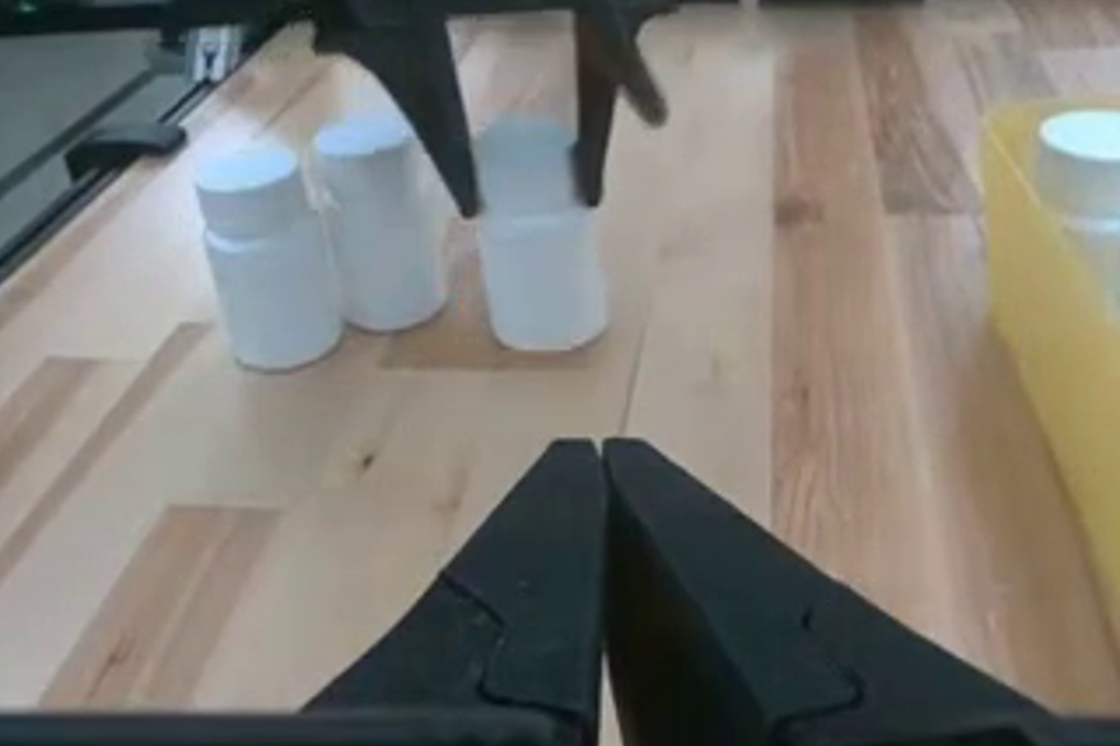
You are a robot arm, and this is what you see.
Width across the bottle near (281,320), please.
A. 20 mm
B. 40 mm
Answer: B
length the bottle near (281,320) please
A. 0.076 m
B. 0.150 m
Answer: A
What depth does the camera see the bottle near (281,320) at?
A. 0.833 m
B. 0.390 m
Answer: B
